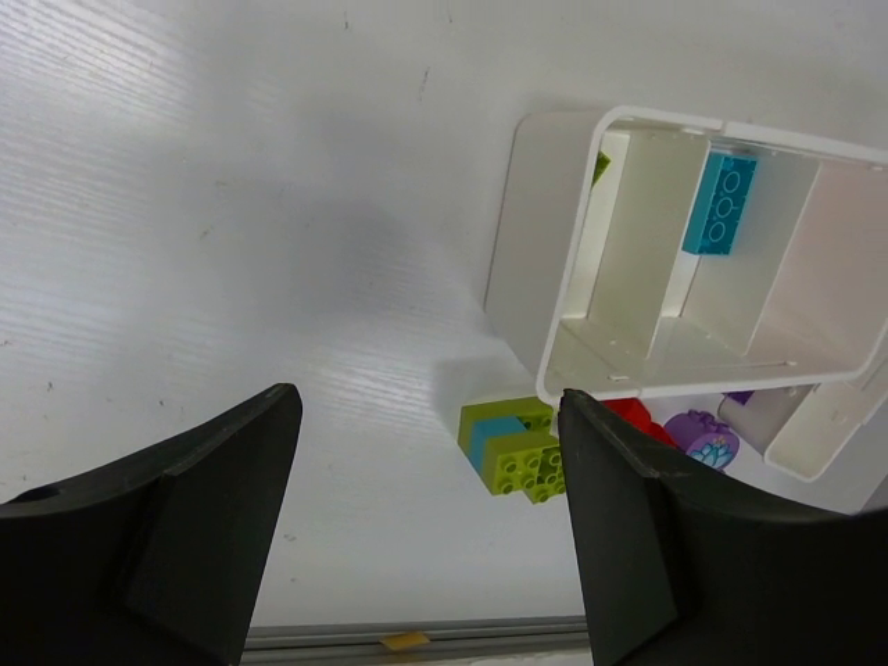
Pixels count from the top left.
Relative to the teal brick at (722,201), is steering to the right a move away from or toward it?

Toward

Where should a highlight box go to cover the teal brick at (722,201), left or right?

Right

